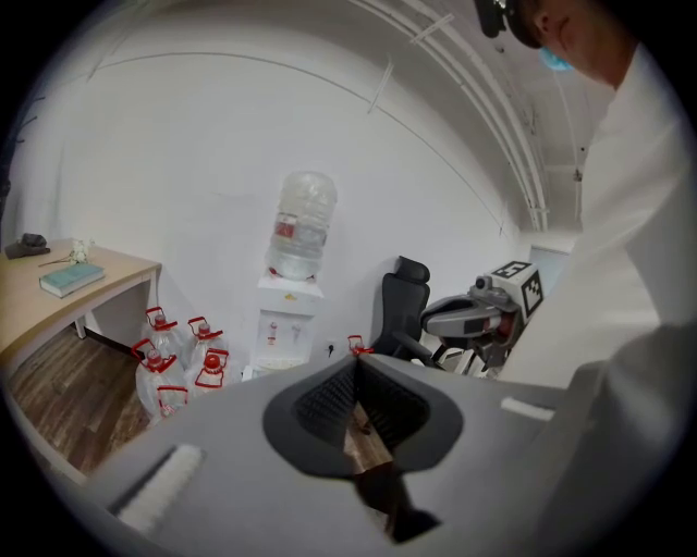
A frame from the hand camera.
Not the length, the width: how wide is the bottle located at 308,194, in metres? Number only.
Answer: 0.238
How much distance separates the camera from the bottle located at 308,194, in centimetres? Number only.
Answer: 63.4
